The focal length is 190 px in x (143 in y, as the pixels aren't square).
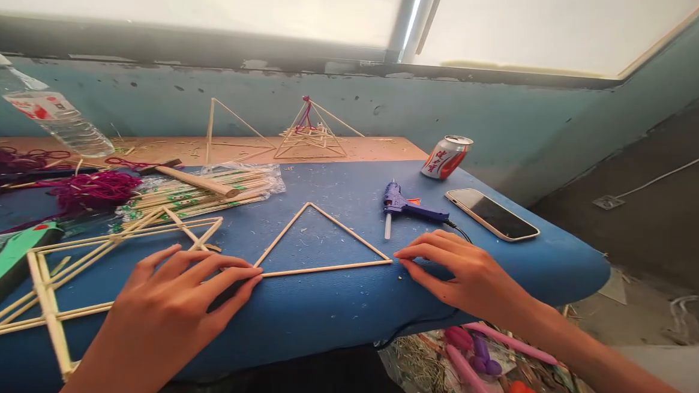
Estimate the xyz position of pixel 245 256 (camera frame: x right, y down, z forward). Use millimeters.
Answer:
(-137, 103, 239)

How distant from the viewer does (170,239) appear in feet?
0.810

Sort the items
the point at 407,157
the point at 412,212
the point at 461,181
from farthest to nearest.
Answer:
1. the point at 407,157
2. the point at 461,181
3. the point at 412,212

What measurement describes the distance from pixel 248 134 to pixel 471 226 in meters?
0.692

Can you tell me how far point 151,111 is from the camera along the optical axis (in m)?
0.477

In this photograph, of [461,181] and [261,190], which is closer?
[261,190]

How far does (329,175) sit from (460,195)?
27.3cm

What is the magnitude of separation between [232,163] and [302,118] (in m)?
0.223

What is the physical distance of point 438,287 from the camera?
204 millimetres

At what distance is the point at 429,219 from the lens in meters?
0.338

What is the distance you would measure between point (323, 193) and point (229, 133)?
0.478 meters

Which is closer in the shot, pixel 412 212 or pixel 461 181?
pixel 412 212

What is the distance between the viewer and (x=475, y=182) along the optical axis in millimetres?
475

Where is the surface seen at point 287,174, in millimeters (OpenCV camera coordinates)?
(-139, -65, 413)

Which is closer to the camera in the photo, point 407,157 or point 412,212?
point 412,212

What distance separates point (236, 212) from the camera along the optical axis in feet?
0.994

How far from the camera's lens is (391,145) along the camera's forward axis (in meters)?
0.618

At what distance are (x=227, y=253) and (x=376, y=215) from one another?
233 mm

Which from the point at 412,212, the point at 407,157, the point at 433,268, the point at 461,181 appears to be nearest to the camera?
the point at 433,268

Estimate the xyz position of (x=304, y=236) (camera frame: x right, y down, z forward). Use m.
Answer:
(-0.068, 0.078, 0.278)

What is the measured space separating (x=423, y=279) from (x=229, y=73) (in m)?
0.701

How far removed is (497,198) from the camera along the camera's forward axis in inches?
17.01

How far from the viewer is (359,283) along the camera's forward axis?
8.91 inches
